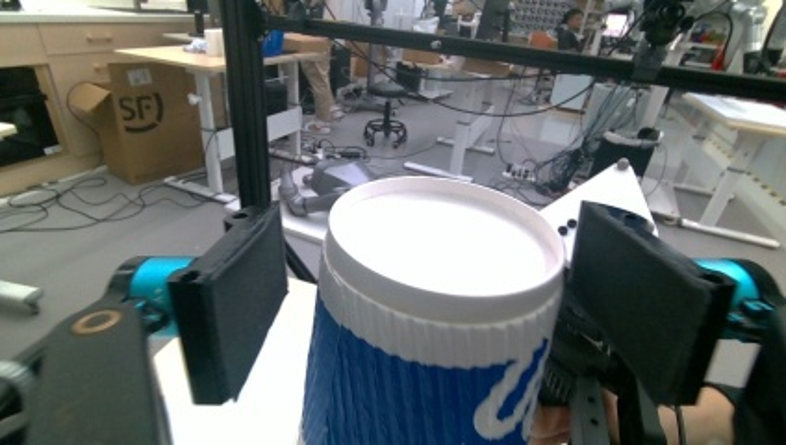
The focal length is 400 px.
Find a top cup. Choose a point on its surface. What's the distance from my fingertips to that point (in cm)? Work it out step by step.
Where the fingertips would meet: at (427, 248), depth ≈ 11.4 cm
Top cup: at (436, 306), depth ≈ 7.5 cm
Ahead = object depth - fingertip depth = 7.5 - 11.4 = -3.9 cm
Right of the fingertips ≈ -0.2 cm
Down from the fingertips ≈ 0.8 cm
Straight-line distance = √(ahead² + right² + down²) = √((-3.9)² + (-0.2)² + 0.8²) = 4.0 cm
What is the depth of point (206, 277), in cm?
6.9
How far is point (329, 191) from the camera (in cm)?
201.9
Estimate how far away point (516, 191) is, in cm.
273.9
